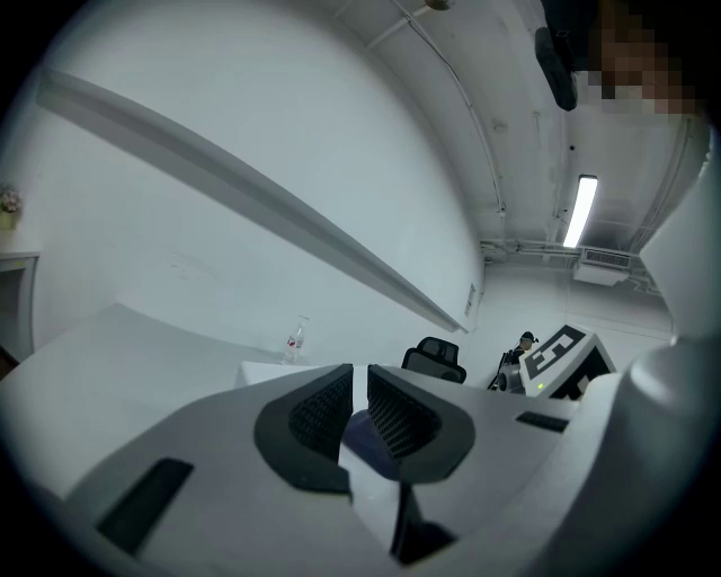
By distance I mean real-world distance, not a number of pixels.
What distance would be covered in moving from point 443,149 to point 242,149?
1.985 metres

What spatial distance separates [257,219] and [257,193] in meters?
0.129

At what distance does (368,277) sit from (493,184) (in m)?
1.879

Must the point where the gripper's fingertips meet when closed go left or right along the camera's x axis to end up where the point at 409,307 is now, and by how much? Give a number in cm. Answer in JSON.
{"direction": "right", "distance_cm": 46.5}

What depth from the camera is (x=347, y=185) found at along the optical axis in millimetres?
821

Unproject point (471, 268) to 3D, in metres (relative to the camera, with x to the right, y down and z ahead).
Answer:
(1.763, -0.280, 2.432)

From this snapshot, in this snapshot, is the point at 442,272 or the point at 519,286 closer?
the point at 442,272

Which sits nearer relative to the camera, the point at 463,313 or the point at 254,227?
the point at 254,227

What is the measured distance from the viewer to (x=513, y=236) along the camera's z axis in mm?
2365

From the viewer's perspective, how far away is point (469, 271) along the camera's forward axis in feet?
7.688

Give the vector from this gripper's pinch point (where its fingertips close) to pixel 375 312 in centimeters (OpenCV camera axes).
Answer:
(10.7, 15.3, 120.1)

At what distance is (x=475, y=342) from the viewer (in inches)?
114.08

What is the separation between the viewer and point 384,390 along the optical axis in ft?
0.288

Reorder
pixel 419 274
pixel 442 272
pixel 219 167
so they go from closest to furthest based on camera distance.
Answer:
pixel 219 167, pixel 419 274, pixel 442 272

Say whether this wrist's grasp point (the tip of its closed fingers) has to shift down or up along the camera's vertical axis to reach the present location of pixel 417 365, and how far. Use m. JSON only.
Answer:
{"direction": "down", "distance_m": 0.607}

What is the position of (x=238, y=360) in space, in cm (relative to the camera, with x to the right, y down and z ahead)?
(-51.6, 31.1, 59.2)

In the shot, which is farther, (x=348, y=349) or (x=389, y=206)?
(x=348, y=349)

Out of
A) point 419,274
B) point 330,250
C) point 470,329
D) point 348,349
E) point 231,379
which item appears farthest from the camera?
point 470,329

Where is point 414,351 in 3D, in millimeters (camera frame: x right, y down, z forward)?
(456, 558, 1375)

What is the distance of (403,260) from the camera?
3.978ft

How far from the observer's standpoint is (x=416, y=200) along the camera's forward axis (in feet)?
4.034

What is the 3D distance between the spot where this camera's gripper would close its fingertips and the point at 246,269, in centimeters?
81.7

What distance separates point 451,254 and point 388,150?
1299 mm

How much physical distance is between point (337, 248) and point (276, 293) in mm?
442

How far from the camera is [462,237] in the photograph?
2.002 meters

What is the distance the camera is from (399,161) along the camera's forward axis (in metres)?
1.051

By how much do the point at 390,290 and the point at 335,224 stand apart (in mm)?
765
